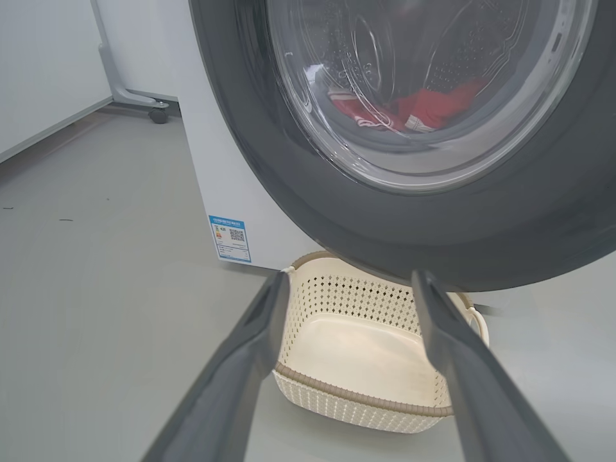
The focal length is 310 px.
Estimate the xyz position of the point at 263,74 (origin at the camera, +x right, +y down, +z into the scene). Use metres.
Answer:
(-0.045, -0.161, 0.337)

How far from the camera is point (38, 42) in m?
0.73

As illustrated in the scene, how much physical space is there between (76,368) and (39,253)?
0.797ft

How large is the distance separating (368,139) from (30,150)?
2.667 feet

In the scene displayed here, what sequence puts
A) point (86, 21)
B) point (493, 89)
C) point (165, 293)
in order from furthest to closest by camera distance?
point (86, 21) > point (165, 293) > point (493, 89)

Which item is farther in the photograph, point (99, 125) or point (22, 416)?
point (99, 125)

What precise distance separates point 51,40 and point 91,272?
57.1 cm

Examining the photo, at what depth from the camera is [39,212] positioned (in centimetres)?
64.6

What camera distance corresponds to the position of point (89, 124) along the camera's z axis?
34.92 inches

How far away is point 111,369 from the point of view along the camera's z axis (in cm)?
45.7

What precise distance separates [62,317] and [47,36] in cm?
64.2

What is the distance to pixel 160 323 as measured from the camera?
51.4cm

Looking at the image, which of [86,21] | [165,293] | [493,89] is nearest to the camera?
[493,89]

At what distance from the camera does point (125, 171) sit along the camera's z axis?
768 mm

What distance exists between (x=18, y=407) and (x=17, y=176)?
0.51 metres

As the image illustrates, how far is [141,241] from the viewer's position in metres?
0.63

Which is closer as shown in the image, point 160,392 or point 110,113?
point 160,392

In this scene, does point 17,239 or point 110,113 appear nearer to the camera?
point 17,239

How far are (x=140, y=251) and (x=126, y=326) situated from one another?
0.501ft

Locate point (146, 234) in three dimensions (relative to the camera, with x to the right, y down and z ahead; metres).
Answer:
(-0.307, 0.007, 0.642)

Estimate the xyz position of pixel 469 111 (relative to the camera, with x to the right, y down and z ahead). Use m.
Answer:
(0.193, -0.143, 0.360)

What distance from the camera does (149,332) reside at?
0.50 meters

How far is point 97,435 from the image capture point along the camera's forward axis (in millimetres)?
398
